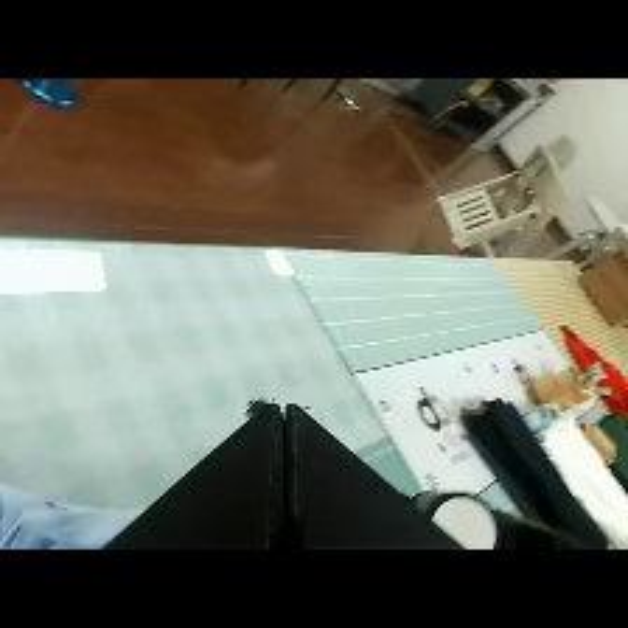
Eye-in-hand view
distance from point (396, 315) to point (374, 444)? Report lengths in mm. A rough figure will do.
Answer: 389 mm
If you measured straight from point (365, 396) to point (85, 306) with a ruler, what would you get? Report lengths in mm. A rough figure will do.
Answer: 493 mm
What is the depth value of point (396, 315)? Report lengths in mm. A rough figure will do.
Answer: 1344 mm
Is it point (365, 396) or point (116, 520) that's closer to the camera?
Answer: point (116, 520)
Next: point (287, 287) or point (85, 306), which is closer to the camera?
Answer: point (85, 306)
